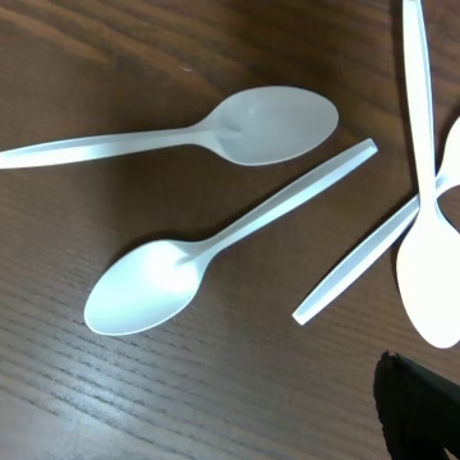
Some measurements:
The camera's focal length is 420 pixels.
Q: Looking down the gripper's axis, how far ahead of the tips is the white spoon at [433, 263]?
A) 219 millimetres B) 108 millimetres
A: B
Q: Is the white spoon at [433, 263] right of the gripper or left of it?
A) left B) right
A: B
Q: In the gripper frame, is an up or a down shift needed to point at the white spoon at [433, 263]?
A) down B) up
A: A
